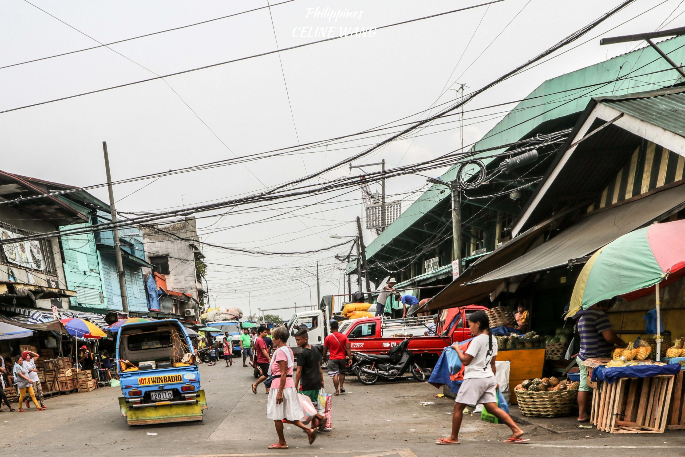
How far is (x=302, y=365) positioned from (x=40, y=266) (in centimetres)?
1914

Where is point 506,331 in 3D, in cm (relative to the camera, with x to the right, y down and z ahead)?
(371, 233, 1370)

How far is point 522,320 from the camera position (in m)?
14.0

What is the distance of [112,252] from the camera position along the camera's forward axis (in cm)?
3422

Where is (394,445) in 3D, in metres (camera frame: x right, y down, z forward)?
(0.68, 2.86, 7.96)

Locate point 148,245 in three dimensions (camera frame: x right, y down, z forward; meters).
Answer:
(-20.93, 1.82, 65.25)

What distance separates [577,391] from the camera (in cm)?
934

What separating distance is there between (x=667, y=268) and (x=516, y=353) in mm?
4545

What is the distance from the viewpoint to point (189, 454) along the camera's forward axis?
7.97 metres

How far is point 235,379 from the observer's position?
2222 cm

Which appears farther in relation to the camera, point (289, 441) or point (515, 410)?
point (515, 410)

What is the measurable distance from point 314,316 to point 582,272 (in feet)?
67.4

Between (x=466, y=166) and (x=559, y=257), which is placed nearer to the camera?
(x=559, y=257)

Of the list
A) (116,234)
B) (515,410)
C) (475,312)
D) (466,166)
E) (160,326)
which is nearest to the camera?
(475,312)

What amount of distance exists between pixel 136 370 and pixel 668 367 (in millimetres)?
9279

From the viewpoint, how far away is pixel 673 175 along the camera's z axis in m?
9.07

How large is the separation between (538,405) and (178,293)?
50.7 meters

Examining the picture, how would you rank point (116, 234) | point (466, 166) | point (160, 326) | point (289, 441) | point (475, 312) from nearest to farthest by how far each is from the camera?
point (475, 312) < point (289, 441) < point (160, 326) < point (466, 166) < point (116, 234)

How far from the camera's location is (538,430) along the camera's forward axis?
851cm

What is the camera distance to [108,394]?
20453 millimetres

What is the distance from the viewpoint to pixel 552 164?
35.3 ft

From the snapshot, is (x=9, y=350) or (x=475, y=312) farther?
(x=9, y=350)

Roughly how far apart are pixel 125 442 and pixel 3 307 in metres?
13.1
